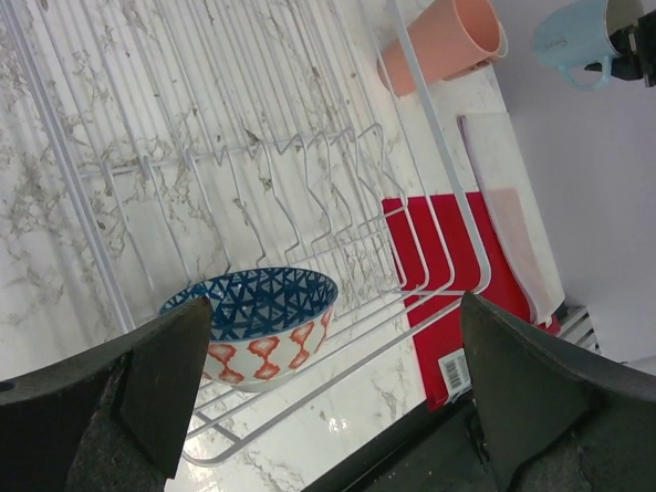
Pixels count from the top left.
From this vantage point, how far off is the spot at (58, 347)? No need to be exact. Answer in a sentence.

The scene depth at the spot at (58, 347) is 11 in.

How far is the spot at (22, 352) away from the spot at (437, 264)? No need to be exact. Answer in a sentence.

The vector from the spot at (22, 352) to the spot at (437, 264) has a length of 17 in.

What's the depth of the spot at (304, 145) in this frame? No need to be exact. Answer in a sentence.

Seen from the camera, the spot at (304, 145) lies at a depth of 17 in.

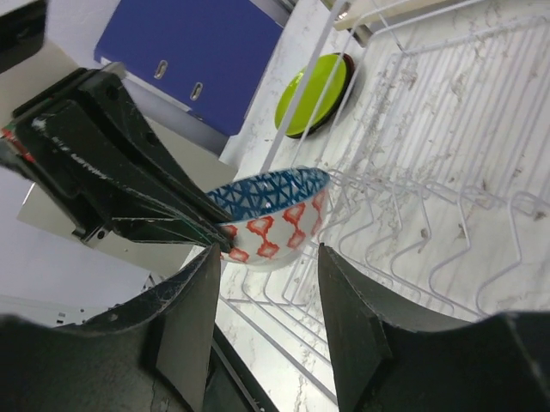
From this vantage point, how far off is the spot at (455, 312)? No need to be exact. Answer in a sentence.

The scene depth at the spot at (455, 312) is 11 in.

How far is the spot at (402, 301) away from the spot at (85, 133)? No need to be exact. Answer in a sentence.

The vector from the spot at (402, 301) to the spot at (85, 133) has a length of 7 in.

What's the depth of the spot at (402, 301) in this frame? No need to be exact. Answer in a sentence.

Seen from the camera, the spot at (402, 301) lies at a depth of 3 in.

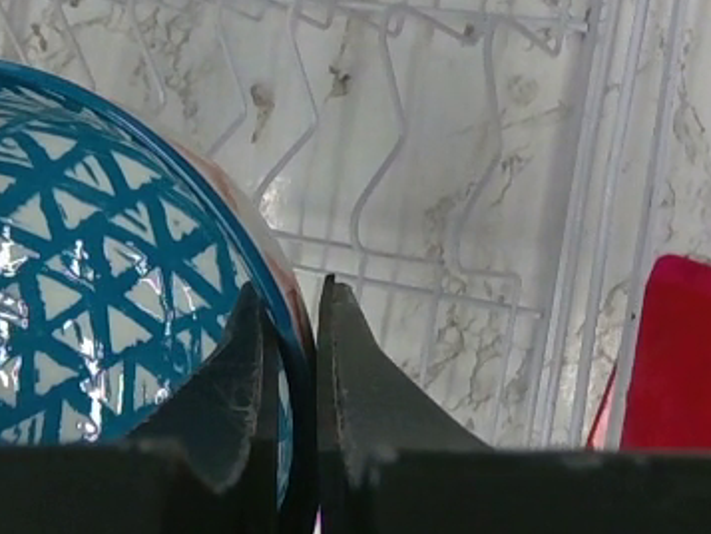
From this vantage point, how far off is the spot at (476, 351)? No need to be exact. Answer in a sentence.

The scene depth at the spot at (476, 351) is 13 in.

How far is the spot at (662, 172) away from the spot at (50, 118)? No need to be exact. Answer in a sentence.

The vector from the spot at (662, 172) to the spot at (50, 118) has a length of 10 in.

What's the depth of the spot at (50, 118) in this frame? No need to be exact. Answer in a sentence.

Seen from the camera, the spot at (50, 118) lies at a depth of 6 in.

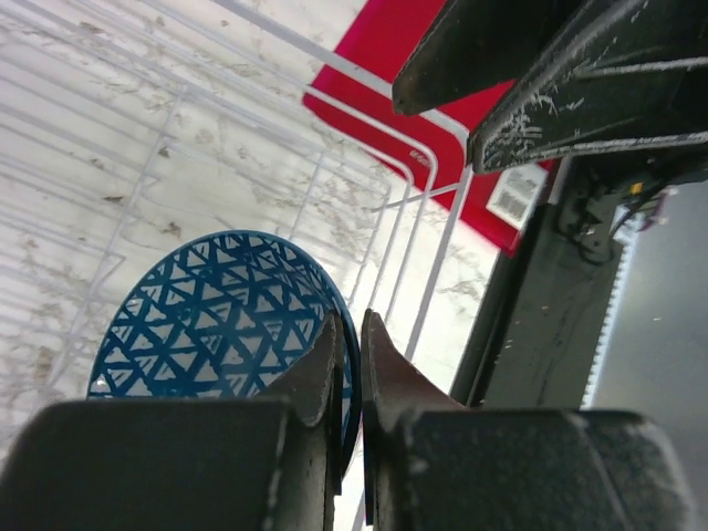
From this vantage point, how far off is the spot at (346, 65)? No need to be exact. Answer in a sentence.

The scene depth at the spot at (346, 65) is 10 in.

How far is the spot at (346, 65) away from the spot at (371, 30)? No need to be exact. Answer in a sentence.

The vector from the spot at (346, 65) to the spot at (371, 30) has a length of 7 in.

What's the depth of the spot at (674, 227) in this frame? No need to be exact. Answer in a sentence.

Seen from the camera, the spot at (674, 227) lies at a depth of 20 in.

